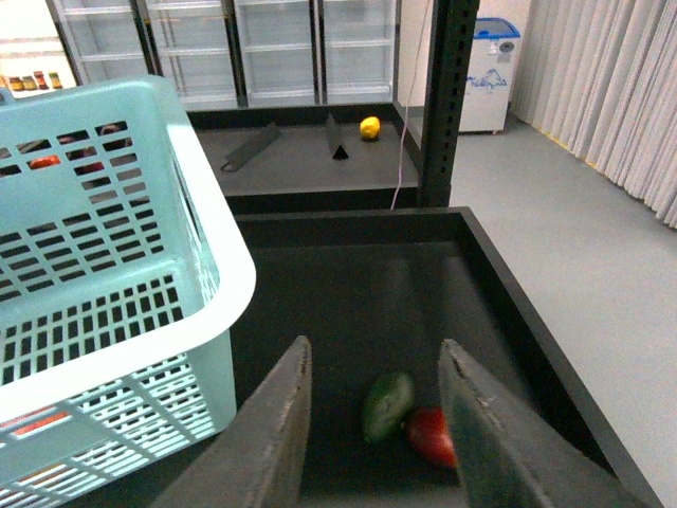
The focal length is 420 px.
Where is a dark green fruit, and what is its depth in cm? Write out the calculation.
Pixel: (388, 404)
Edges: (362, 433), (408, 376)
Size in the image = √((408 − 362)² + (433 − 376)²) = 73 px
Physical size ≈ 9.0 cm
Depth = focal length × physical size ÷ size in the image = 420 × 9.0 ÷ 73 = 51.8 cm
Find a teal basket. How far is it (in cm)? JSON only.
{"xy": [159, 295], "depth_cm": 43.1}
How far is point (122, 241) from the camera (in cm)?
41.3
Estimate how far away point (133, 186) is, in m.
0.401
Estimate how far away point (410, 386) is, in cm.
52.9
